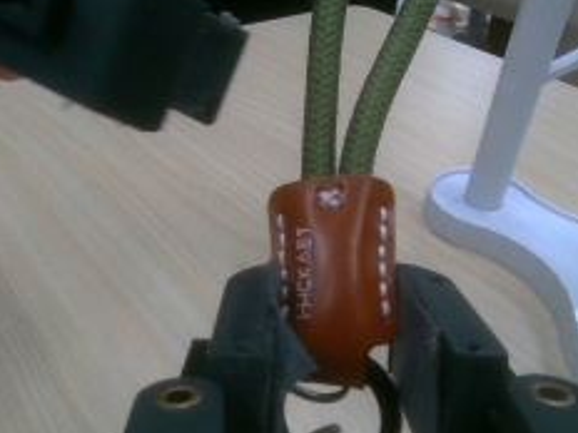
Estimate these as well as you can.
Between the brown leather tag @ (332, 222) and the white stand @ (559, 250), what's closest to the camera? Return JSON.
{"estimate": "brown leather tag"}
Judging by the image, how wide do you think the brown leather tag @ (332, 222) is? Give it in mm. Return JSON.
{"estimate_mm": 20}
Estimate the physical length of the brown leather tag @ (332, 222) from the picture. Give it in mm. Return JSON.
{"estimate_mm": 35}
